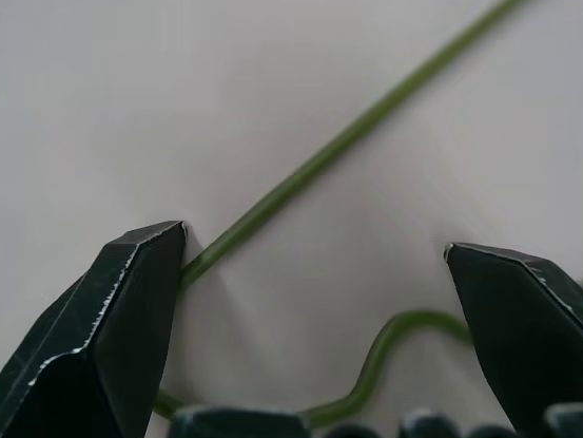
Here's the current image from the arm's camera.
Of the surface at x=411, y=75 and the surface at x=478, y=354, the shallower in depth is the surface at x=478, y=354.
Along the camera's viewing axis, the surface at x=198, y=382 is 9.7 centimetres out.
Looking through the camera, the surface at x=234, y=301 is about 10.1 centimetres away.
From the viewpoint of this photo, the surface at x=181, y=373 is 9.7 centimetres away.
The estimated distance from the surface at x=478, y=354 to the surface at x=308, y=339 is 3.7 centimetres.
